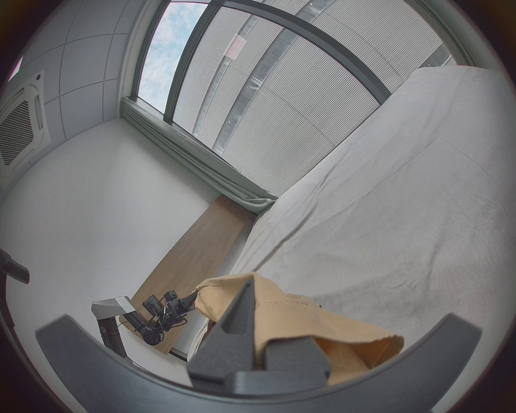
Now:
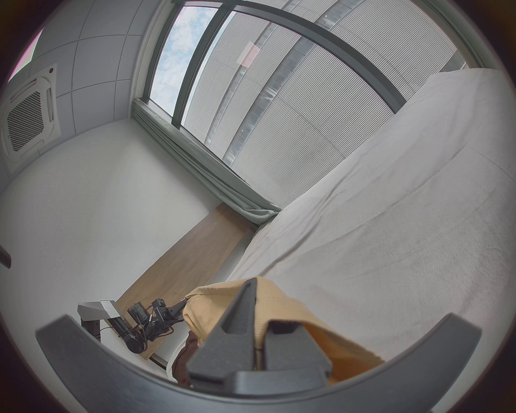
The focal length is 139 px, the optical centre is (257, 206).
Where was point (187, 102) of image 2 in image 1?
[178, 98]
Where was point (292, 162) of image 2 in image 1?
[287, 153]
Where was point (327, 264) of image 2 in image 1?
[328, 235]
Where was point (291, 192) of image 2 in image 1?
[287, 180]
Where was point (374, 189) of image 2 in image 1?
[362, 174]
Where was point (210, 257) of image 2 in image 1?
[216, 247]
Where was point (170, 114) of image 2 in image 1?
[161, 111]
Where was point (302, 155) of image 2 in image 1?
[295, 145]
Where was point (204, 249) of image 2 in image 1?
[209, 240]
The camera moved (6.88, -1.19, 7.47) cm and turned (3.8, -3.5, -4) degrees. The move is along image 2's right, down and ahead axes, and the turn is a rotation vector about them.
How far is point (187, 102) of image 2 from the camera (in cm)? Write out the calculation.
Same point in image 1: (178, 98)
Lens distortion: too large to triangulate
Depth: about 121.7 cm
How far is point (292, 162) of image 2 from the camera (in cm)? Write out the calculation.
Same point in image 1: (287, 153)
Lens distortion: small
With the camera's turn undone = (287, 153) rotated by (-3.8, 3.5, 4) degrees = (299, 165)
Disparity in x = 299 - 292 = 7 px, too small to triangulate
Depth: about 108.8 cm
